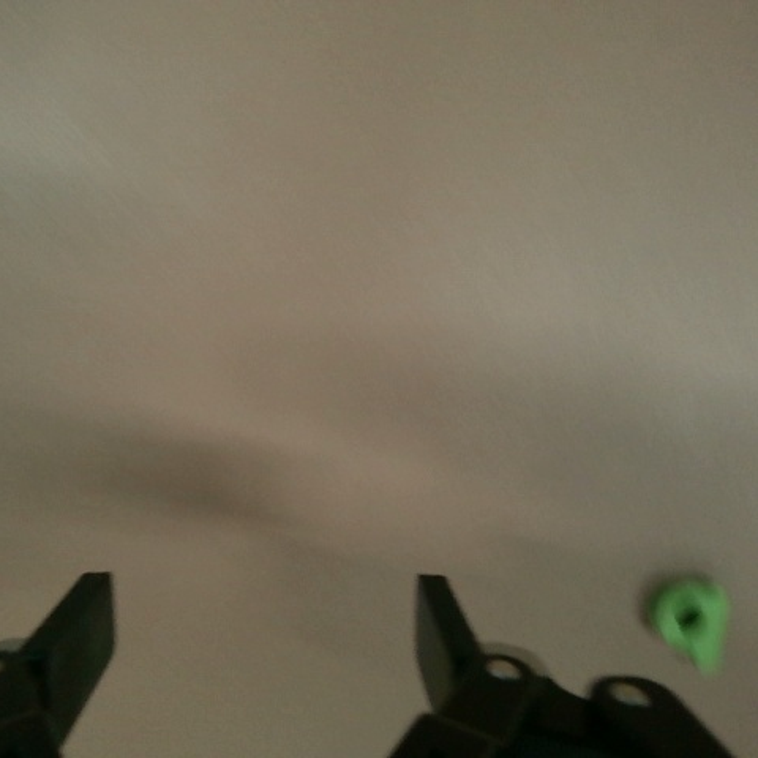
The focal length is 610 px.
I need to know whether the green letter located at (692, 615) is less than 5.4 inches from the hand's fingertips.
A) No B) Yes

A

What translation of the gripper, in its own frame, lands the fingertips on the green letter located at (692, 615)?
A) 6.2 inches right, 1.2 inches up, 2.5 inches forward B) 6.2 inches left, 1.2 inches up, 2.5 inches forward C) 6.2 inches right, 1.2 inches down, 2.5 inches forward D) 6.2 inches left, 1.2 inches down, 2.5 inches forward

C

